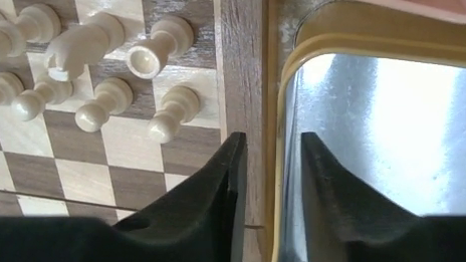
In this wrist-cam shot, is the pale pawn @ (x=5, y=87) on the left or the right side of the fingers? Left for the pale pawn @ (x=5, y=87).
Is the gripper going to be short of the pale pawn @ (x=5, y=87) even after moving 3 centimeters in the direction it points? Yes.
